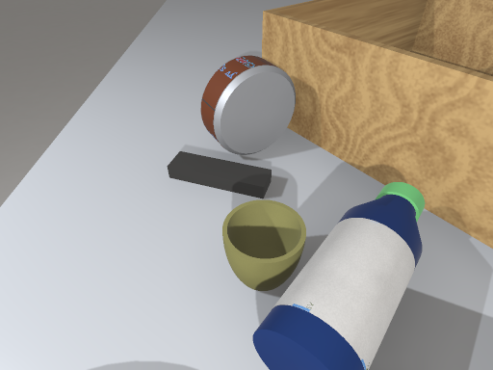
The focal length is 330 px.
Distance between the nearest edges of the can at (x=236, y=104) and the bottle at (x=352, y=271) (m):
0.114
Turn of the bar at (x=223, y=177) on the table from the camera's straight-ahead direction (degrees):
71
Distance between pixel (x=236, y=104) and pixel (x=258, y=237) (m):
0.113
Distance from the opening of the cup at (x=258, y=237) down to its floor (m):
0.035
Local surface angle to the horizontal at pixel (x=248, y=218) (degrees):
85
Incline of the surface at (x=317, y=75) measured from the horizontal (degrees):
90
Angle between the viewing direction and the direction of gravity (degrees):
49
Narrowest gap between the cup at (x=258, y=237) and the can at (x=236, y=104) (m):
0.091
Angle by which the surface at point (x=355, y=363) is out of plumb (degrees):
38
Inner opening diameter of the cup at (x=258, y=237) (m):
0.044
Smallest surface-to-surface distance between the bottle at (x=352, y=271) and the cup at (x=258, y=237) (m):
0.005
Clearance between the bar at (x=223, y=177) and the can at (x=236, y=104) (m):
0.012
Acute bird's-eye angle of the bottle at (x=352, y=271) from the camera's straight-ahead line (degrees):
38
